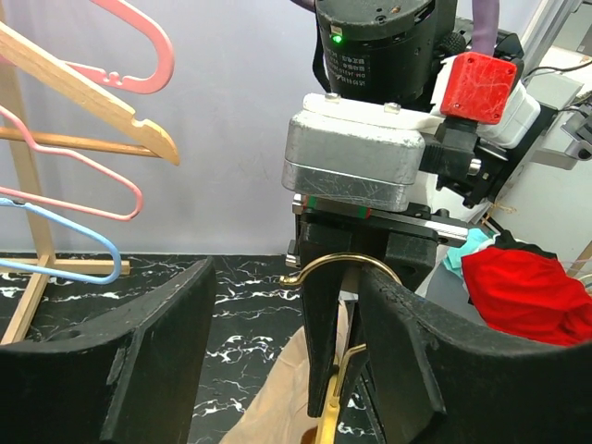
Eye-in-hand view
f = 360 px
[request] The spot at pixel (178,347) or the spot at pixel (425,86), which one's closer?
a) the spot at pixel (425,86)
b) the spot at pixel (178,347)
[reply] b)
[request] Tell me whether the spot at pixel (590,329) is closer to the camera than the spot at pixel (364,285).
a) Yes
b) No
[reply] b)
[request] Along the camera's optical axis, how much farther is the spot at pixel (205,425) than the spot at pixel (413,14)?
a) 34.7 centimeters
b) 70.7 centimeters
c) 17.0 centimeters
d) 144.0 centimeters
[reply] a)
[request] need distance the spot at pixel (413,14) to the spot at pixel (178,347)
a) 15.8 centimeters
b) 24.2 centimeters
[reply] a)
